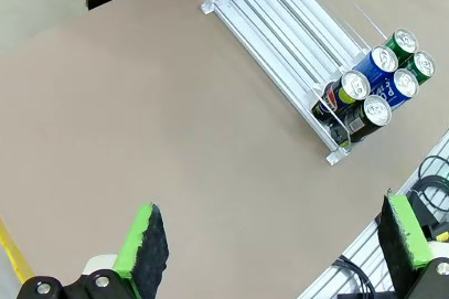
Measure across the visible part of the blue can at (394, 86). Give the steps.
True span: about 4.7 cm
Opposite edges: (388, 77), (404, 101)
Apparent span = sqrt((404 - 388)^2 + (101 - 77)^2) = 29 px
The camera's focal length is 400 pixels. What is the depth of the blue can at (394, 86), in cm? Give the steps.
Distance from the camera = focal length * true span / apparent span = 400 * 4.7 / 29 = 64.8 cm
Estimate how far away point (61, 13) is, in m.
1.630
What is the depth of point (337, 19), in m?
0.837
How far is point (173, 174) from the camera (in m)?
0.592
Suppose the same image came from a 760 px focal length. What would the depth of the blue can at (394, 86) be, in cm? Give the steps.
Distance from the camera = focal length * true span / apparent span = 760 * 4.7 / 29 = 123.2 cm
